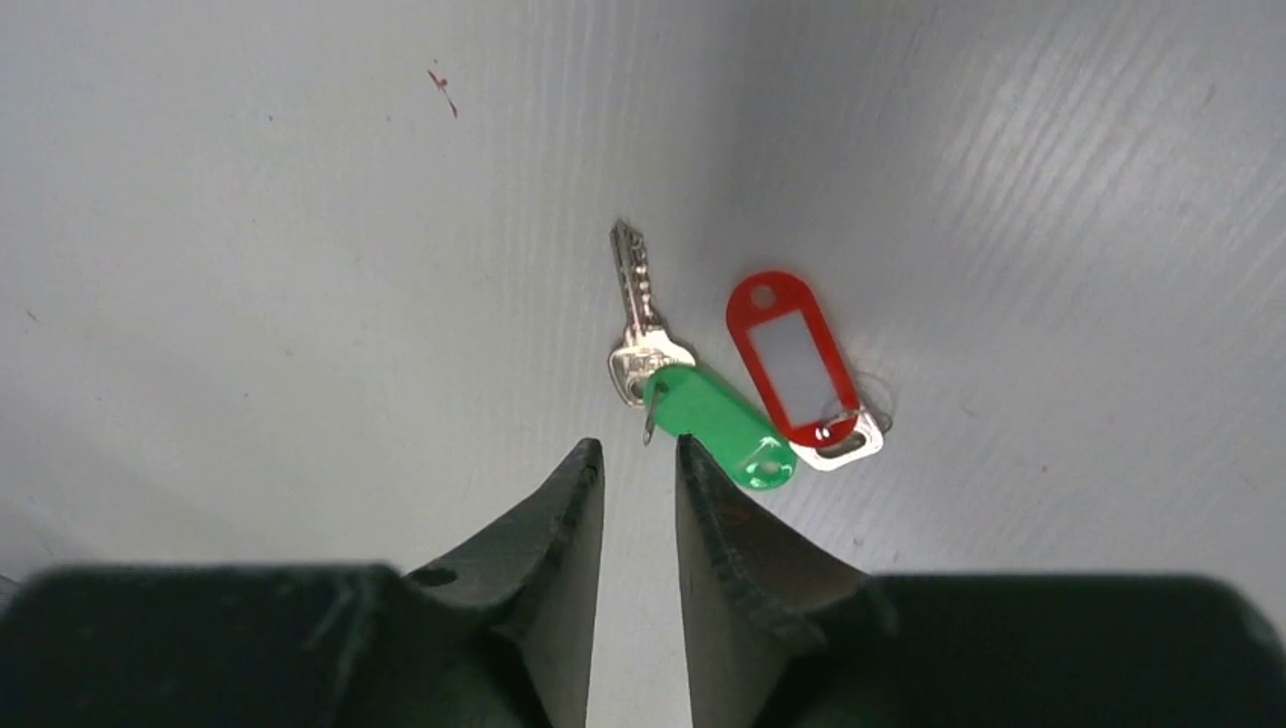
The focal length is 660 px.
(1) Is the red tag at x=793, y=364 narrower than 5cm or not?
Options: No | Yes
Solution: Yes
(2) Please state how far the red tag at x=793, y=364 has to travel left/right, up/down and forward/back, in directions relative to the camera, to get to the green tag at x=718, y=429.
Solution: 1.7cm left, 1.8cm down, 1.8cm forward
